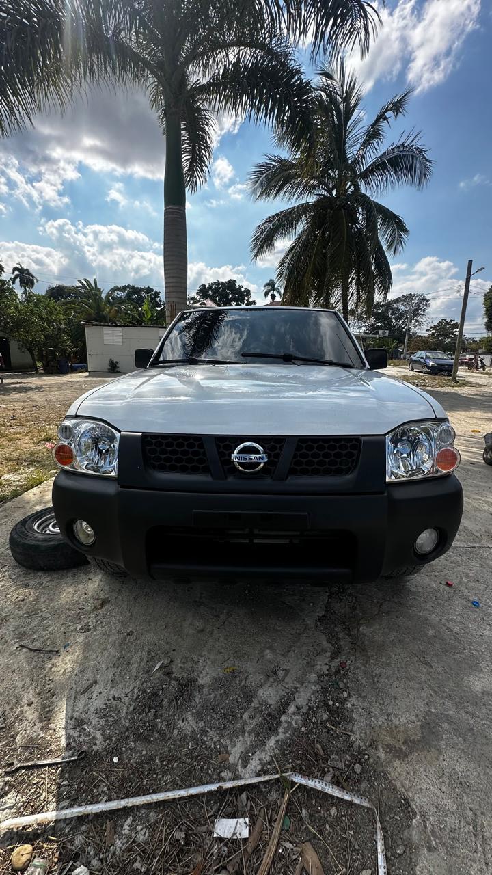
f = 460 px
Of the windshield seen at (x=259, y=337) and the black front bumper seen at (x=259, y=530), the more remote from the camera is the windshield.
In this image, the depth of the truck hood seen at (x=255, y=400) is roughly 6.8 feet.
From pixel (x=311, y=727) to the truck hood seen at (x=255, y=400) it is 4.5 feet.
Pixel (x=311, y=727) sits 6.0 feet from the camera.
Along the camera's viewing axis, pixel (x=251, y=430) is 6.3 feet out.
